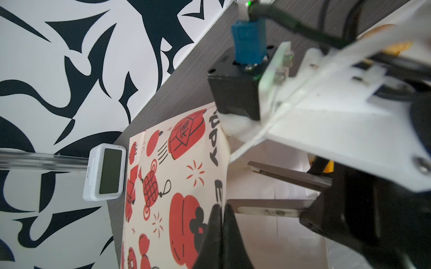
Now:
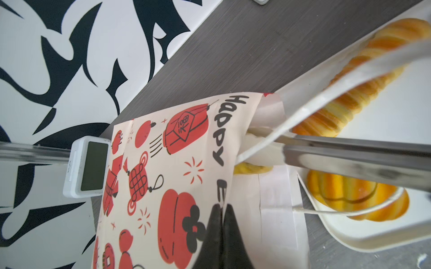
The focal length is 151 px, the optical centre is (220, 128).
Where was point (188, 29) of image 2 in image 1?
[192, 41]
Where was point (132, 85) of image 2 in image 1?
[142, 95]
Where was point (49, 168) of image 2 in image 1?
[68, 175]
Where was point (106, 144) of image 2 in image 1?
[120, 151]
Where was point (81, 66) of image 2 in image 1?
[98, 80]
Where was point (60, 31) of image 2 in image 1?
[80, 51]
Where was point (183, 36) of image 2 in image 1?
[187, 48]
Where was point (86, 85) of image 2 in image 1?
[101, 97]
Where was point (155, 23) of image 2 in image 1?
[162, 38]
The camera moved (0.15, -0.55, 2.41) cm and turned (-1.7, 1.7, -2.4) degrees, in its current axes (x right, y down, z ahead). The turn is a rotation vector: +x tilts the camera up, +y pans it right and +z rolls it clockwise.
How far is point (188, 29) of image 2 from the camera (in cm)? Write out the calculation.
Match in image 1: (192, 41)
Lens distortion: small, but non-square pixels can throw off triangulation
Estimated depth ≈ 42.3 cm
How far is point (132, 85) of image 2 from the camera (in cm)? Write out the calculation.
Match in image 1: (142, 95)
Lens distortion: small
With the camera's turn undone = (142, 95) rotated by (1.7, -1.7, 2.4) degrees = (137, 86)
Disparity in x = 137 − 132 = 5 px, too small to triangulate
Estimated depth ≈ 45.1 cm
